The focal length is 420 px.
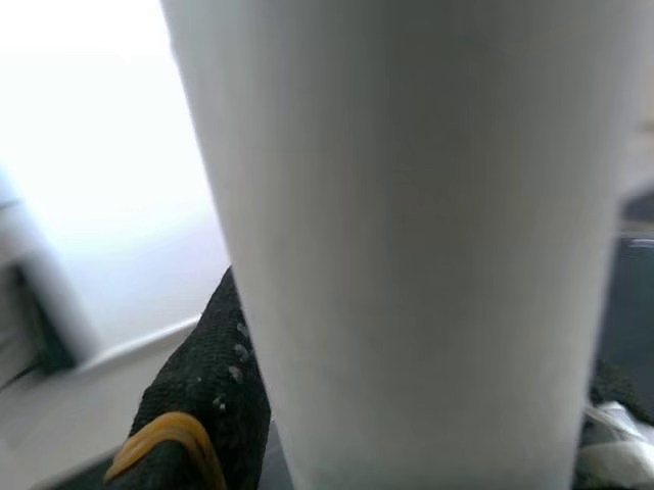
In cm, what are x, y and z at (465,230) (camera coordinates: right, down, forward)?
(1.5, -0.1, 4.5)

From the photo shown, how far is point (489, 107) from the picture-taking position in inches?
1.59

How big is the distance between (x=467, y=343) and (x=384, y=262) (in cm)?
1.5

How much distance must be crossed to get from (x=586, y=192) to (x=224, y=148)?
42 millimetres

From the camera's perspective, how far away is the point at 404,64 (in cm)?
3.9

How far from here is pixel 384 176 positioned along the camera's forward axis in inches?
1.70

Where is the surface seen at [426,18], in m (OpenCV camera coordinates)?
(0.009, -0.020, 0.037)

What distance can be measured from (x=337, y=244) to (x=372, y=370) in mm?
18

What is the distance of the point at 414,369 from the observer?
0.05 meters

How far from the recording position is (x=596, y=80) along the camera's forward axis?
0.136 ft

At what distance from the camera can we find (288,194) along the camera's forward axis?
4.8cm

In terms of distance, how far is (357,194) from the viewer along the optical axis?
45mm

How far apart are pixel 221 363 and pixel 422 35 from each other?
5.2 cm

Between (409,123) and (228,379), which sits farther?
(228,379)

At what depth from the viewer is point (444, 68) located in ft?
0.13

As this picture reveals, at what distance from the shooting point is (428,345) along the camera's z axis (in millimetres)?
51

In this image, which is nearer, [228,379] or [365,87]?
[365,87]

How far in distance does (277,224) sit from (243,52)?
19mm

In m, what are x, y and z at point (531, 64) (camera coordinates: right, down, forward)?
(0.020, -0.017, 0.039)
